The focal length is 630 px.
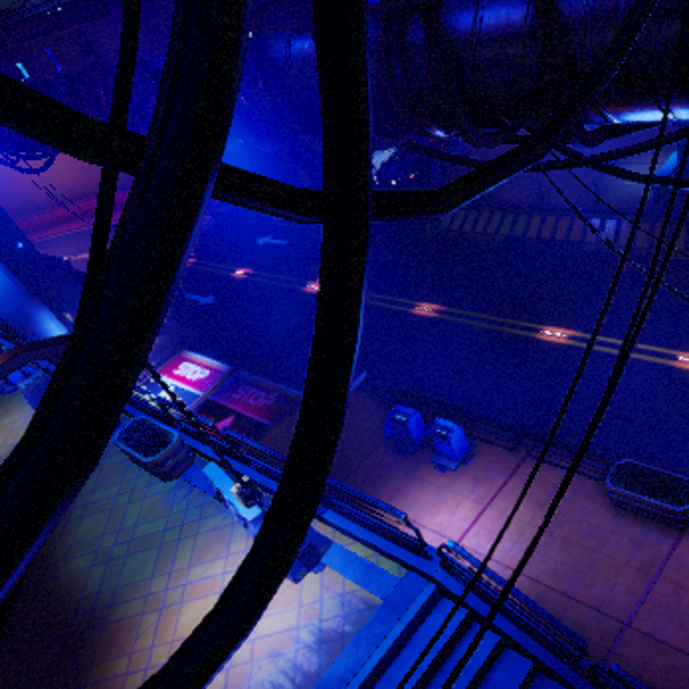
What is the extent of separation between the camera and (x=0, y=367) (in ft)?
28.6

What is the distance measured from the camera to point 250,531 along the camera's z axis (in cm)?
1295

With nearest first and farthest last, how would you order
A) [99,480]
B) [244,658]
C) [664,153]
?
[244,658] → [99,480] → [664,153]

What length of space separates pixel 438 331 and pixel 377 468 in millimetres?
7267

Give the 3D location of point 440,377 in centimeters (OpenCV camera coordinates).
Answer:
(353, 127, 2269)

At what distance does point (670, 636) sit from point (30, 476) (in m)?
14.0

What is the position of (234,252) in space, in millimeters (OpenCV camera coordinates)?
(-6023, -4917, 39867)

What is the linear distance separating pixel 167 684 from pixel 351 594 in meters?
9.27

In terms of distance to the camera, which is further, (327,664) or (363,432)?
(363,432)

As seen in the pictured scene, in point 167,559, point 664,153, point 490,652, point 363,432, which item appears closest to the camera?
point 490,652

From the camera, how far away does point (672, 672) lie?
37.0ft

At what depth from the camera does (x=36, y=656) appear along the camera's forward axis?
43.3ft

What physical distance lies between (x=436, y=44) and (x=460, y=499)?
1253cm

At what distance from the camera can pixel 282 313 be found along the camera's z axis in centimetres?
3141

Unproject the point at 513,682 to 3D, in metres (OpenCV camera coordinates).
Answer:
(2.81, 5.66, 9.56)

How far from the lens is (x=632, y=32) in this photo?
13.2 feet

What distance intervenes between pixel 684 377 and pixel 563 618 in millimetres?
8807

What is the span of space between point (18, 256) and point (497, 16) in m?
31.1

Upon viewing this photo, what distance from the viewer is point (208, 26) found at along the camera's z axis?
1977mm

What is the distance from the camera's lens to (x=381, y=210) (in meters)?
2.95

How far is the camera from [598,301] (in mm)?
22459

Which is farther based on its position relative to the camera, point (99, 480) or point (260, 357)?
point (260, 357)

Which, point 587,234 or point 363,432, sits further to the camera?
point 587,234
